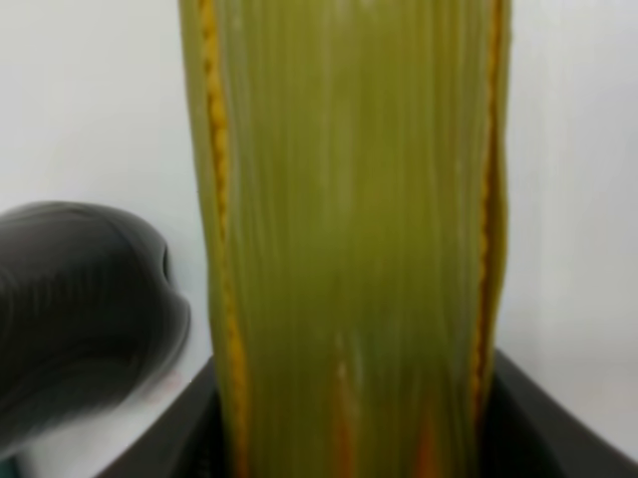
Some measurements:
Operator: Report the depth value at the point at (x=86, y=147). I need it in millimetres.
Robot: 186 mm.
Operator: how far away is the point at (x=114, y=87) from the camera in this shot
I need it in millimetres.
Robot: 181 mm.
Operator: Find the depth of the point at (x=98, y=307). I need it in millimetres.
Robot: 143 mm.
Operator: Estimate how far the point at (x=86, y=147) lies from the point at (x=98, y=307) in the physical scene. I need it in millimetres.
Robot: 65 mm.
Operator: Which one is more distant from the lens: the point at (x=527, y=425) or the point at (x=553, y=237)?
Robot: The point at (x=553, y=237).
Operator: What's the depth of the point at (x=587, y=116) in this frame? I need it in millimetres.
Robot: 159 mm.
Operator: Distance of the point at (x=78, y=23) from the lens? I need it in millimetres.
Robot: 181 mm.
